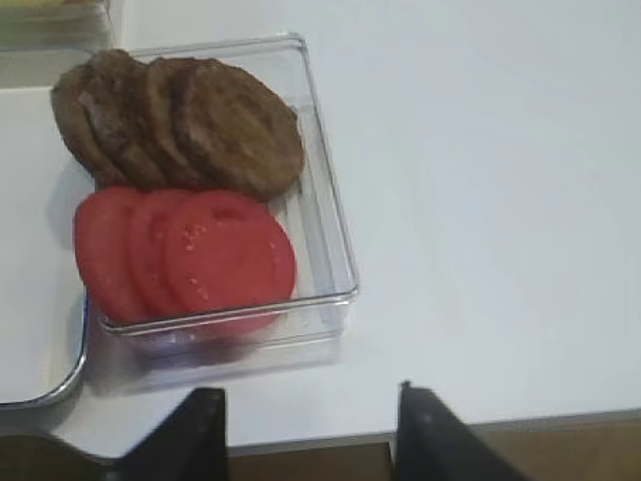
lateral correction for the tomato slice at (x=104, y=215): left
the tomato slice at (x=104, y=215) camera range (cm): 35.3
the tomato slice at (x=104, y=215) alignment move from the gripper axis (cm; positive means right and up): [-10.5, -2.3]
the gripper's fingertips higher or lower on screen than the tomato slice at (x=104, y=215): lower
